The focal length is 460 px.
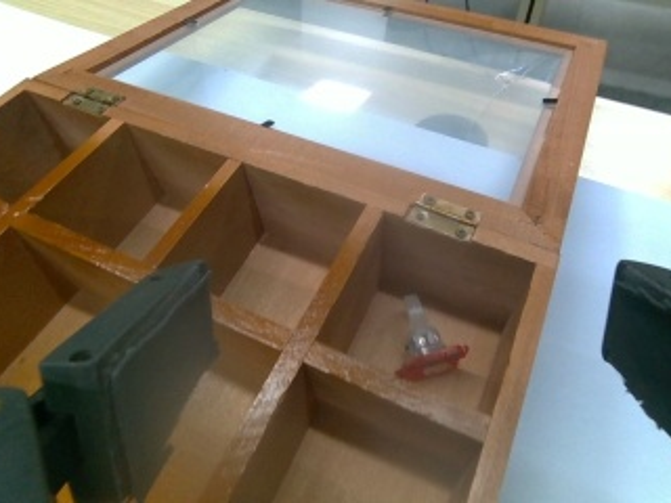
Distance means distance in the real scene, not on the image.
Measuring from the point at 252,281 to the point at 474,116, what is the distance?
15.4cm

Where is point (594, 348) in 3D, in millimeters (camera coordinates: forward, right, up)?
(182, 108, -41)

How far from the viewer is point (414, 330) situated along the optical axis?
18.7 centimetres

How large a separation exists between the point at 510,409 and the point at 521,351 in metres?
0.02

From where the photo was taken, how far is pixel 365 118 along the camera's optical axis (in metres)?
0.27

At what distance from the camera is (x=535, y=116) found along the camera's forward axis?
240 millimetres

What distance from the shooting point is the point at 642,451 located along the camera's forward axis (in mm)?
159

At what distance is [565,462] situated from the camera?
0.16 metres

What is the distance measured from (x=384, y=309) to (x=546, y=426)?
78mm

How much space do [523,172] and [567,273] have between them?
5.3 cm

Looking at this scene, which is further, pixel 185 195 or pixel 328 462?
pixel 185 195

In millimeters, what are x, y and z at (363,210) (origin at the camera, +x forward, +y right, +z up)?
(174, 11, 16)

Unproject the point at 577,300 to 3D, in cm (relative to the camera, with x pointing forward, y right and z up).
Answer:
(19.5, 10.8, -2.2)

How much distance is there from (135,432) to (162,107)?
182mm

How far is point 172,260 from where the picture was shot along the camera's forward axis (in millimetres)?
171

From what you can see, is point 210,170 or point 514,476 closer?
point 514,476

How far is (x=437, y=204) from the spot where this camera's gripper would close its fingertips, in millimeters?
68

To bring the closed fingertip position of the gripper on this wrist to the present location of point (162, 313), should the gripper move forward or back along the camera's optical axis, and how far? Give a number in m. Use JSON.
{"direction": "back", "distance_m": 0.035}

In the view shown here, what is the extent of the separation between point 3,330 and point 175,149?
10.0 centimetres

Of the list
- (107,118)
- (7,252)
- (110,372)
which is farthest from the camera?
(107,118)

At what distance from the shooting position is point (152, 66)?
257 millimetres

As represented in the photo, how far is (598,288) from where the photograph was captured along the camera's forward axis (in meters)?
0.20

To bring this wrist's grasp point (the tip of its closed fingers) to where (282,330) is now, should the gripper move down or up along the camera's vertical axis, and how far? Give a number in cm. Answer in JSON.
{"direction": "down", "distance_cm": 1.8}

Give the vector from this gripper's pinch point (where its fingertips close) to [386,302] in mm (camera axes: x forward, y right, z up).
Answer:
(89, 6, -16)

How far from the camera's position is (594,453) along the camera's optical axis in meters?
0.16

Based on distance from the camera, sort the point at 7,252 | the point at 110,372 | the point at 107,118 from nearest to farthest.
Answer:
the point at 110,372, the point at 7,252, the point at 107,118

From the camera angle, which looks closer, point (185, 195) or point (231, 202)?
point (231, 202)
